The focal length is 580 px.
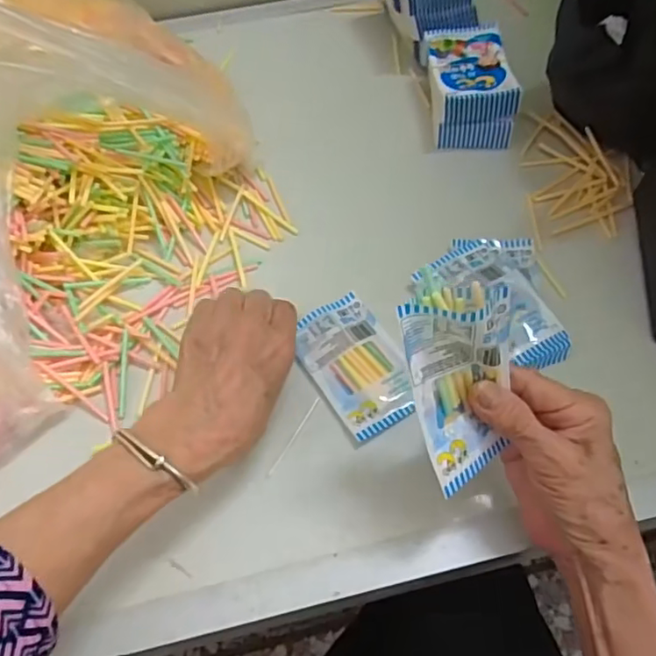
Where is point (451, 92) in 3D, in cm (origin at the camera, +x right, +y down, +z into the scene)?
(10.6, -20.3, 49.8)

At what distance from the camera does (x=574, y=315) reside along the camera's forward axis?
0.44 meters

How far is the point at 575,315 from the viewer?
0.44m

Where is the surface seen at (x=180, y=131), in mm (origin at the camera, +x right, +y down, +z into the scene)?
(-128, -170, 501)

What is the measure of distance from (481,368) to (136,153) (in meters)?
0.34

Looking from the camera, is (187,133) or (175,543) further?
(187,133)

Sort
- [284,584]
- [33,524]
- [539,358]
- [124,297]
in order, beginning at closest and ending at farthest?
[33,524], [284,584], [539,358], [124,297]

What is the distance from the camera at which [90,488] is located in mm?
290

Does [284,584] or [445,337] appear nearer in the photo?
[445,337]

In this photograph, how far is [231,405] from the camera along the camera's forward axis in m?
0.33

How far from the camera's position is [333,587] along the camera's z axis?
0.34 meters

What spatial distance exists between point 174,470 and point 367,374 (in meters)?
0.16

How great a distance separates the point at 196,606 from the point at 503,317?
0.24m

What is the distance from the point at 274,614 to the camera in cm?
33.5

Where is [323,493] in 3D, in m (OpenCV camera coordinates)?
(-0.003, 0.108, 0.378)

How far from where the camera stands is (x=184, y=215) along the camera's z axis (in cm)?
48.5

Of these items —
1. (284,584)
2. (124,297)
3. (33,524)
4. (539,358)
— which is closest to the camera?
(33,524)

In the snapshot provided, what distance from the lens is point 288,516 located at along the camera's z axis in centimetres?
37.3

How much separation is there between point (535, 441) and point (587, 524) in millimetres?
47

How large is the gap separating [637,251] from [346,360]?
0.816 feet

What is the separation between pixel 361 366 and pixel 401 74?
345 millimetres

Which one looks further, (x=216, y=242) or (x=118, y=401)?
(x=216, y=242)

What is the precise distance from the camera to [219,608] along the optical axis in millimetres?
339
